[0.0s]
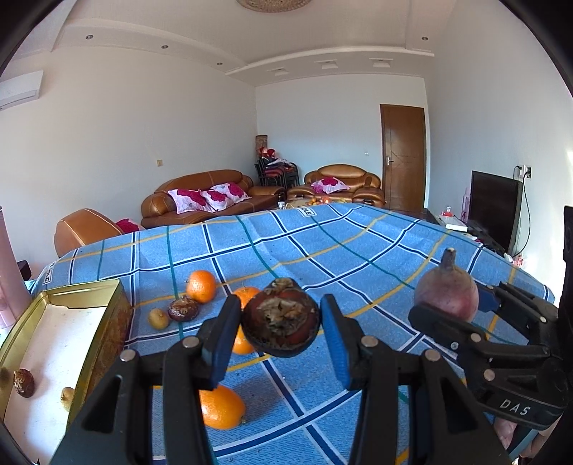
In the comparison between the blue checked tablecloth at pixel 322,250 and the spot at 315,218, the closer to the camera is the blue checked tablecloth at pixel 322,250.
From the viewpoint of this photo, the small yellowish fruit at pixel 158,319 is 22.3 cm away.
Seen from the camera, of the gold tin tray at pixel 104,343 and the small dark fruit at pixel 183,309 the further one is the small dark fruit.
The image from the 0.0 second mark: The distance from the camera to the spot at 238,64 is 286.6 cm.
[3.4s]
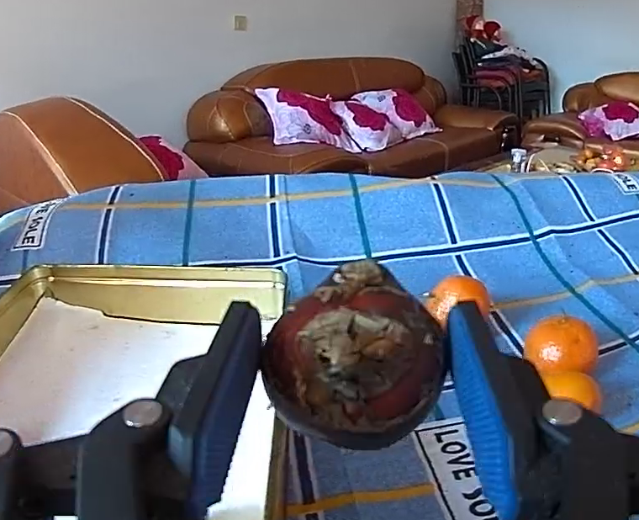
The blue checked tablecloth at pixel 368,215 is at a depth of 45.9 cm.
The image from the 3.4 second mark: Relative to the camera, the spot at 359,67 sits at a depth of 320.2 cm.
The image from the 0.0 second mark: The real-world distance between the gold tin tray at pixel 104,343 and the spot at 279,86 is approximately 500.7 cm.
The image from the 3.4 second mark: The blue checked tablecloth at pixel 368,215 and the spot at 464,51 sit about 394.1 cm from each other.
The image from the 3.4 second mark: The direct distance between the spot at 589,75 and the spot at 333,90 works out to 229.3 cm.
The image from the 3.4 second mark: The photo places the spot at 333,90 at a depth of 300.4 cm.
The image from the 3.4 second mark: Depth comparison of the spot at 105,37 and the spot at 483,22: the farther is the spot at 483,22.
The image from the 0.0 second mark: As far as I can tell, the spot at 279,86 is 376.1 cm from the camera.
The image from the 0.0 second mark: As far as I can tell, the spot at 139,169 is 219.6 cm from the camera.
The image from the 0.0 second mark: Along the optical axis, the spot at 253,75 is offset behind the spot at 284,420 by 320.8 cm.
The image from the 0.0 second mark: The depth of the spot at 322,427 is 12.1 cm.
